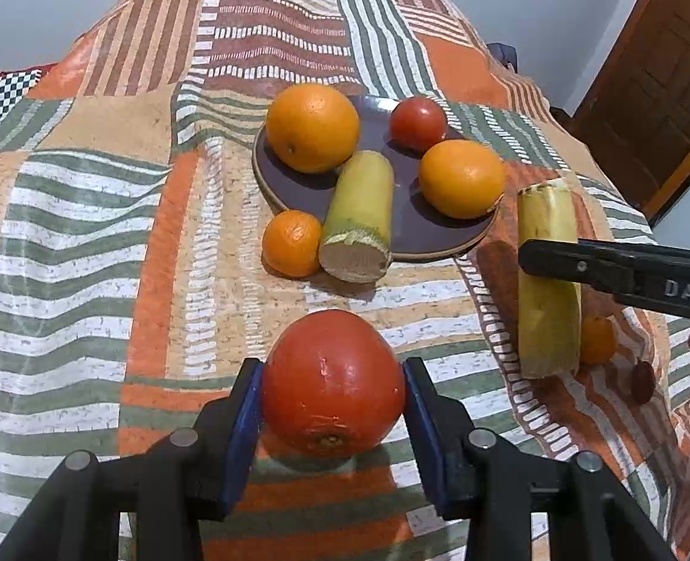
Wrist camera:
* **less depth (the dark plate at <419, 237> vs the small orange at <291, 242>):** The small orange.
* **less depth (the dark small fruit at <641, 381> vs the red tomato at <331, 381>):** The red tomato.
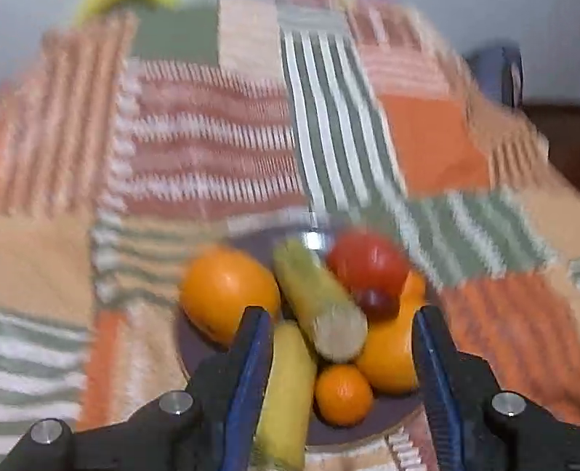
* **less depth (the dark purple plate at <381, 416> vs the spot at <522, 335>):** The dark purple plate at <381, 416>.
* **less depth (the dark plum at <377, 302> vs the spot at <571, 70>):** The dark plum at <377, 302>.
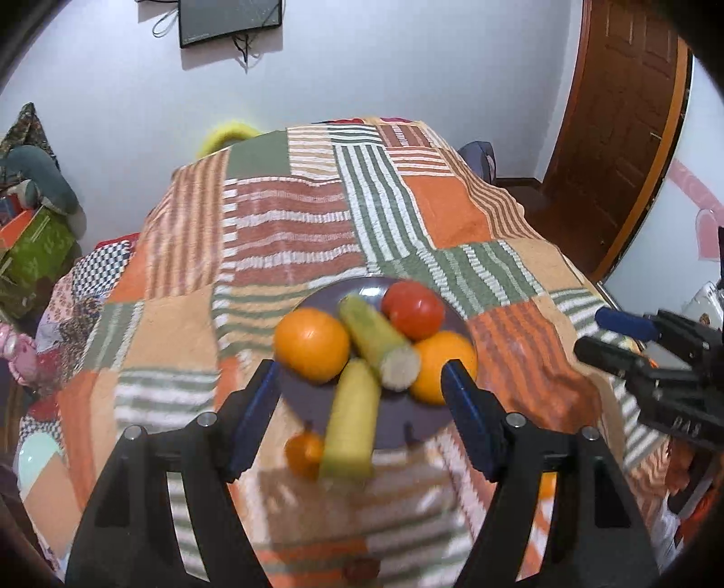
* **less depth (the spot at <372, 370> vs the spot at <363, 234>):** The spot at <372, 370>.
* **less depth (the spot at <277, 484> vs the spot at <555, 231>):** The spot at <277, 484>.
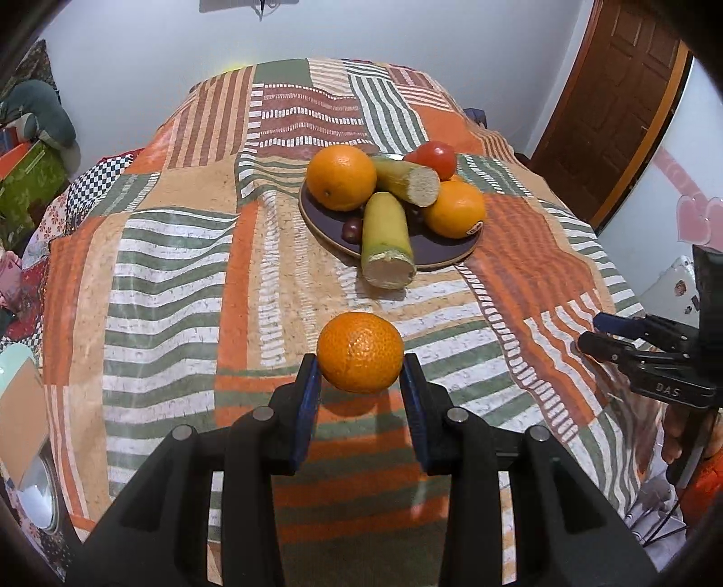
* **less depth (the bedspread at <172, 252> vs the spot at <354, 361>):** The spot at <354, 361>.
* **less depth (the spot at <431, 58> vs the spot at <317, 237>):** The spot at <317, 237>.
